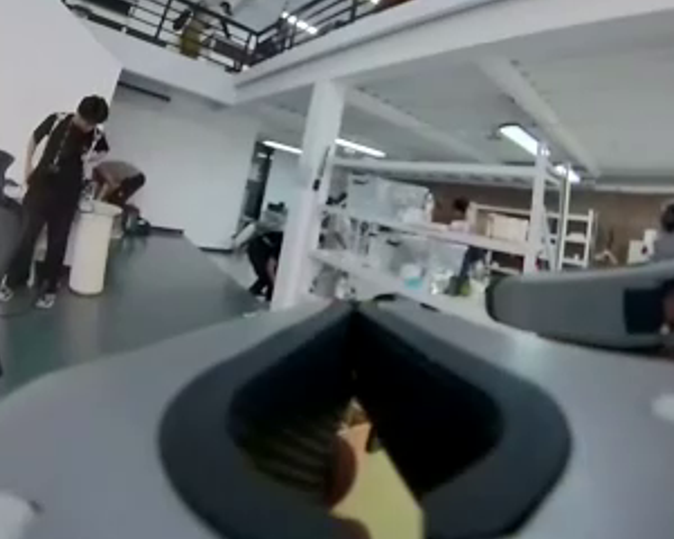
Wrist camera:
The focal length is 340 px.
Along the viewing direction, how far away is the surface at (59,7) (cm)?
Roughly 185.2cm
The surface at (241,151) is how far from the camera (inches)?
Roughly 237.4in
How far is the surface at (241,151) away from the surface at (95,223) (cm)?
Roughly 405.6cm
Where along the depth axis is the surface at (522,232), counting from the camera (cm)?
Roughly 177.4cm
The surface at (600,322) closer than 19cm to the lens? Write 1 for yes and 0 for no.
1
